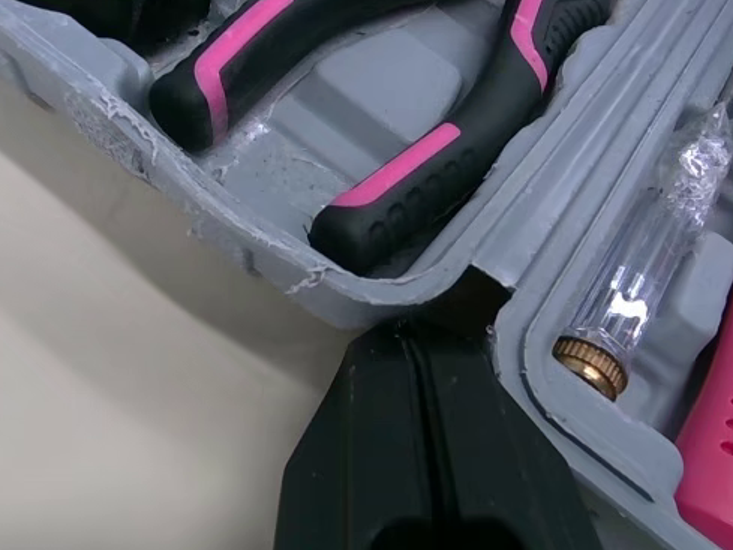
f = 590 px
How far from the camera would you say the spot at (x=727, y=393) is? Answer in a sentence.
The camera is 94 mm from the spot at (x=727, y=393).
what depth is the spot at (x=720, y=66) at
Tell me briefly.
133 mm, roughly.
Can you tell how far the spot at (x=341, y=264) is from the camera? Answer in a sentence.
I'd estimate 89 mm.
Estimate how far the spot at (x=628, y=487) lies from the spot at (x=252, y=376) in the physical scene. Tell me briefly.
About 57 mm.
Depth reading at the spot at (x=628, y=487)? Answer in a sentence.
The camera is 77 mm from the spot at (x=628, y=487).
Say the depth of the spot at (x=252, y=376). Tell me briefly.
Depth: 95 mm.
Between the spot at (x=727, y=393) and the spot at (x=341, y=264), what's the distance? Tell me briefly.
Straight line: 66 mm.
